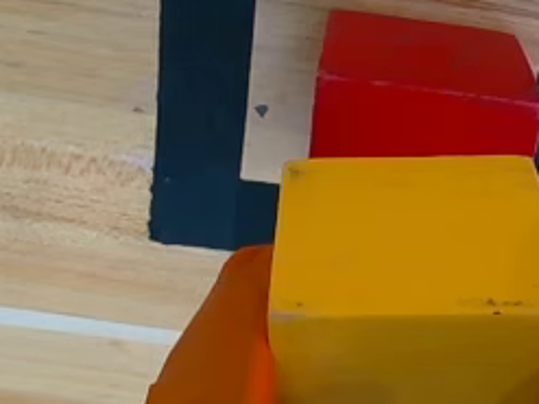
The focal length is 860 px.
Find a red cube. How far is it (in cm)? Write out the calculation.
Pixel: (424, 84)
Endpoints: (317, 82), (537, 82)
Apparent size = 537 - 317 = 220 px
Actual size ~ 4.0 cm
Distance = focal length * actual size / apparent size = 860 * 4.0 / 220 = 15.6 cm
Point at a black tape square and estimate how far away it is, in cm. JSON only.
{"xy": [212, 14], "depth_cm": 18.0}
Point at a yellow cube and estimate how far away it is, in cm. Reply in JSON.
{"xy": [424, 278], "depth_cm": 12.0}
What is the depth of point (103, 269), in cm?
21.3
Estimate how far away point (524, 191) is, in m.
0.134
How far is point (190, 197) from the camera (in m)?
0.203
